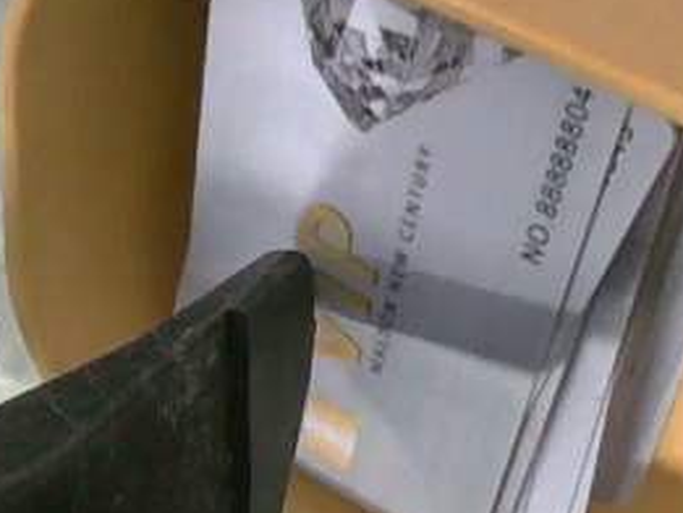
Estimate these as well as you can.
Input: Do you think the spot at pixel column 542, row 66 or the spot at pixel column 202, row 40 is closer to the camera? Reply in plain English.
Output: The spot at pixel column 542, row 66, by the look of it.
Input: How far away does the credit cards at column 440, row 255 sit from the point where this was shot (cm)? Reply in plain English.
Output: Roughly 14.0 cm from the viewpoint.
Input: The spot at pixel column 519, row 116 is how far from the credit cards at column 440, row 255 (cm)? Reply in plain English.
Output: Estimated: 2.4 cm.
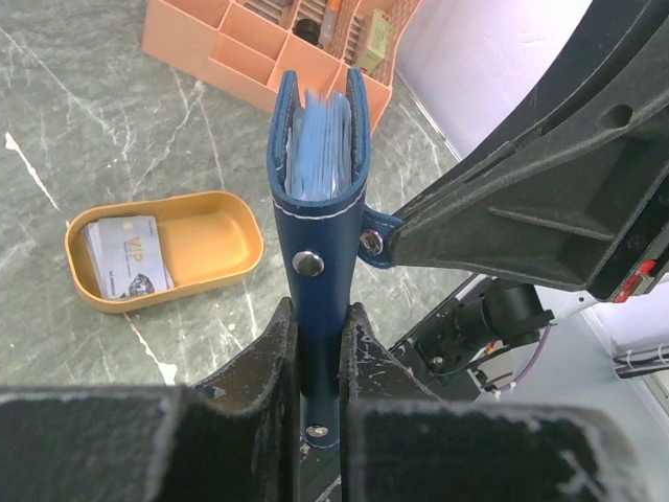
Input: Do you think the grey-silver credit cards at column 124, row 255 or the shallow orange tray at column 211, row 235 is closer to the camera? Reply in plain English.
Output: The grey-silver credit cards, by the look of it.
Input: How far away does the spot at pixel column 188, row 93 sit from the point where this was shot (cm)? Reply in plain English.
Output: Roughly 60.0 cm from the viewpoint.
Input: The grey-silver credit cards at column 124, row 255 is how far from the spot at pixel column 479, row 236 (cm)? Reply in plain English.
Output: Estimated: 39.8 cm.
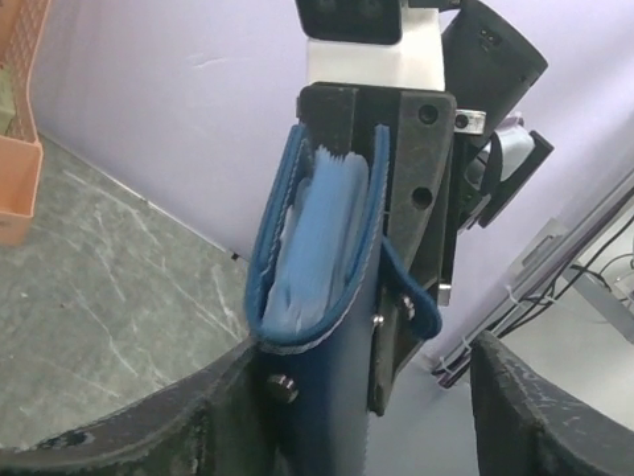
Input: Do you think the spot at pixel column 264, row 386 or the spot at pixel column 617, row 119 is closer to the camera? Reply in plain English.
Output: The spot at pixel column 264, row 386, by the look of it.
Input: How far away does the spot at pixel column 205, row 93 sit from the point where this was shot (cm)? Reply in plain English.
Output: Roughly 81.6 cm from the viewpoint.
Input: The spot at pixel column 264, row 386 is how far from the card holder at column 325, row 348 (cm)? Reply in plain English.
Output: Estimated: 1.6 cm.
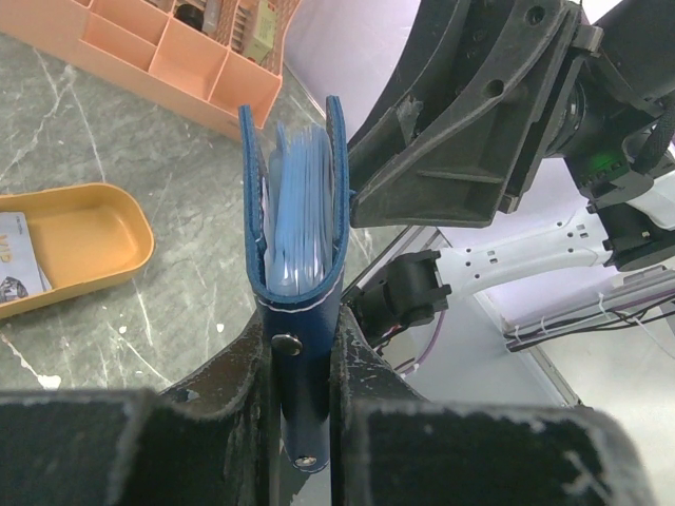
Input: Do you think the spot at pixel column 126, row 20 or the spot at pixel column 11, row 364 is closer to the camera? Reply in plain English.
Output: The spot at pixel column 11, row 364, by the look of it.
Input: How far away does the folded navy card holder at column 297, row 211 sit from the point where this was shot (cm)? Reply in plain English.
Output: Roughly 9.7 cm from the viewpoint.
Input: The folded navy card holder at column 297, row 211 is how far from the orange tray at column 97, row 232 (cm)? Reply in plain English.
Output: Estimated: 45.8 cm.
